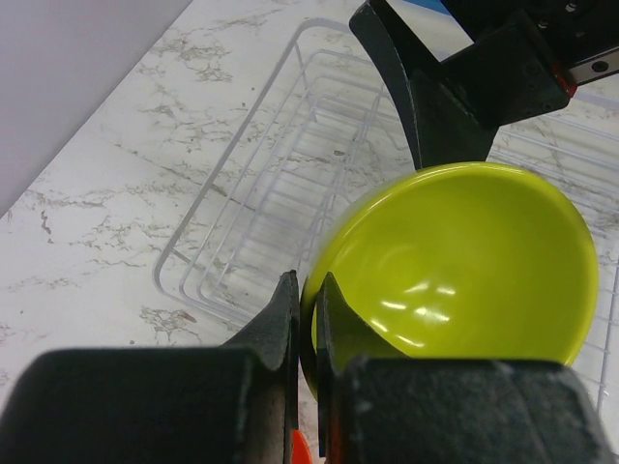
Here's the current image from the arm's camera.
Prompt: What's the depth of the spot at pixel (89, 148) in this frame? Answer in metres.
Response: 0.474 m

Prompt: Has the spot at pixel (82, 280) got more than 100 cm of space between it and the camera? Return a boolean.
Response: false

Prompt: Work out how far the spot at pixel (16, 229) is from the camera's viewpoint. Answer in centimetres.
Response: 43.8 cm

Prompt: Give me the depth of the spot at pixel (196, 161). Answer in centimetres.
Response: 46.0 cm

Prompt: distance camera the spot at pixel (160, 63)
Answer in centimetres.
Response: 52.0 cm

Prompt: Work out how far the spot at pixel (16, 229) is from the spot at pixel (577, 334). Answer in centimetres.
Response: 53.9 cm

